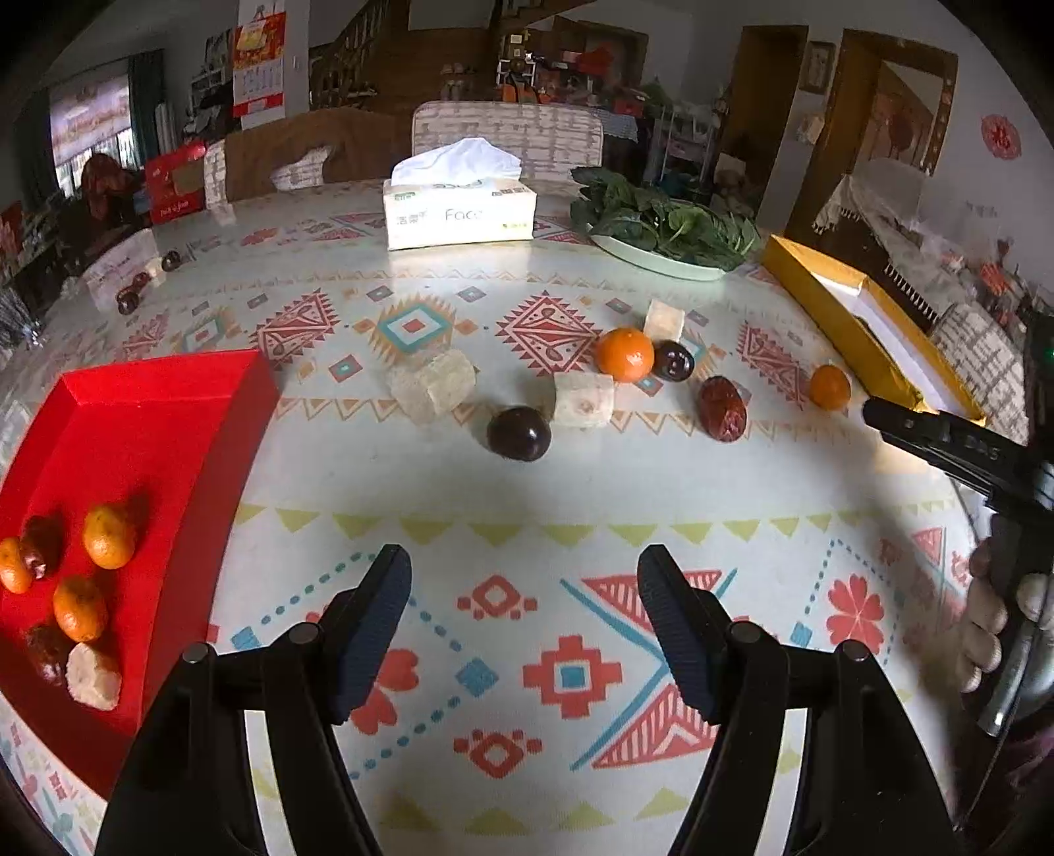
Measuring each object's horizontal distance from the right edge of the image, which is farther, the dark plum or the small orange @ (829, 387)?
A: the small orange B: the dark plum
Answer:
B
Sweeping your gaze from the left side of the picture, which of the red date or the dark plum would you notice earlier?
A: the dark plum B: the red date
Answer:
A
Moving the small orange @ (829, 387) which way, right or left, would make it less off-centre in the picture?
A: left B: right
Answer:
A
